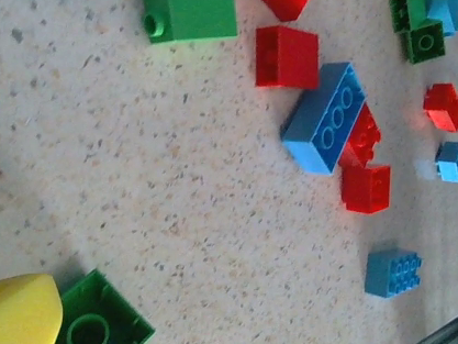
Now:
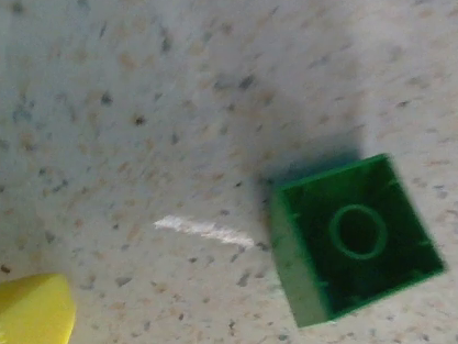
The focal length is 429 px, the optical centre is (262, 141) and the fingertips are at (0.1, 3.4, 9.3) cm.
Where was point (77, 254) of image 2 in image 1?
out of view
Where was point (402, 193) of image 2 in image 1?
[115, 292]
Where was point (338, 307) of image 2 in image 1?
out of view
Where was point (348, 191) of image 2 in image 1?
[77, 308]
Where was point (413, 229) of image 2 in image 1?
[127, 314]
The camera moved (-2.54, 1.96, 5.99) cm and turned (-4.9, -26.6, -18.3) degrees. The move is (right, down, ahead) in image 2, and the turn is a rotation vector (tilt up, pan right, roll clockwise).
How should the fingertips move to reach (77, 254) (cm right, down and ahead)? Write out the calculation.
Match in image 1: out of view, so can't triangulate
Depth by eye: about 9.7 cm
Right of the camera = (x - centre x) * depth / focal length = (77 - 262) * 9.7 / 429 = -4.2 cm
Down from the camera = (y - centre y) * depth / focal length = (254 - 141) * 9.7 / 429 = 2.6 cm
Offset = (right, down, depth) - fingertips = (-4.2, 2.6, 9.7) - (0.1, 3.4, 9.3) = (-4.3, -0.8, 0.4) cm
Is that point where the fingertips would close? maybe
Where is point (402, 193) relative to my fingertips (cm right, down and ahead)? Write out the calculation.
Match in image 1: (115, 292)
Lens distortion: small
Without the rotation = (115, 292) rotated by (4.9, 26.6, 18.3) degrees = (287, 225)
Shift in x = 287 - 402 = -115 px
Pixels from centre = 287 - 262 = 25 px
Depth = (focal length * move right - pixels from centre * move ahead) / shift = (429 * (-2.54) - 25 * 5.99) / (-115) = (-1089.66 - 149.75) / (-115) = -1239.41 / (-115) = 10.8 cm
Right of the camera = (x - centre x) * depth / focal length = (402 - 262) * 10.8 / 429 = 3.5 cm
Down from the camera = (y - centre y) * depth / focal length = (193 - 141) * 10.8 / 429 = 1.3 cm
Offset = (right, down, depth) - fingertips = (3.5, 1.3, 10.8) - (0.1, 3.4, 9.3) = (3.4, -2.1, 1.5) cm
Is that point where the fingertips would close? no
